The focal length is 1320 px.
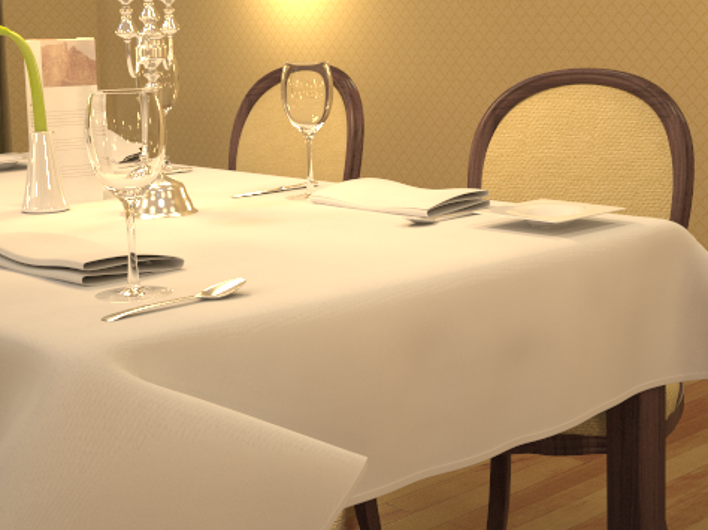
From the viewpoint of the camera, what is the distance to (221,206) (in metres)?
2.18

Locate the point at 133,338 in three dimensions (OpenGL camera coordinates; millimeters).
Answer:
(-213, -70, -1319)

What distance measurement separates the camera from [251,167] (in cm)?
308

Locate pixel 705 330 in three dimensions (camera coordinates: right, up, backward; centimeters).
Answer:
(52, -10, -195)

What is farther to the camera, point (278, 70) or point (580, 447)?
point (278, 70)

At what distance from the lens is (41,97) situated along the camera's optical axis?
2152mm

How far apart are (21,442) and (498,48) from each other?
426cm

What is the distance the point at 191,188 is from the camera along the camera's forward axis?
94.9 inches

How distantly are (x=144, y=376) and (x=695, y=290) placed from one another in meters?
0.94

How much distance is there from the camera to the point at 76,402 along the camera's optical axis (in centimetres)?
125

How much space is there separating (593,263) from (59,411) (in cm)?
80

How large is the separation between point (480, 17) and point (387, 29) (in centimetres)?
55

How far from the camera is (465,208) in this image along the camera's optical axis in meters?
2.07

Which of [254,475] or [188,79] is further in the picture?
[188,79]

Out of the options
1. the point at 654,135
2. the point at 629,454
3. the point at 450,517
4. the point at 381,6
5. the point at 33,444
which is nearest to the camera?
the point at 33,444

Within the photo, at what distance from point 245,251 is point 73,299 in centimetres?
31

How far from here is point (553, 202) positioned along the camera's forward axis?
196cm

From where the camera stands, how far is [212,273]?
162 centimetres

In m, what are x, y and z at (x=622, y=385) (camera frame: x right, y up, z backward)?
(0.38, -0.17, -1.87)

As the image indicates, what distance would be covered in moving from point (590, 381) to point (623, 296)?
13 centimetres

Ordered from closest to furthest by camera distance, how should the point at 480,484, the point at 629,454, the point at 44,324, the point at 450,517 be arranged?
the point at 44,324 < the point at 629,454 < the point at 450,517 < the point at 480,484

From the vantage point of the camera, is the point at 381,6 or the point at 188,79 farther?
the point at 188,79

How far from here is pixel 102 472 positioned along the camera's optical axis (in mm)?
1242
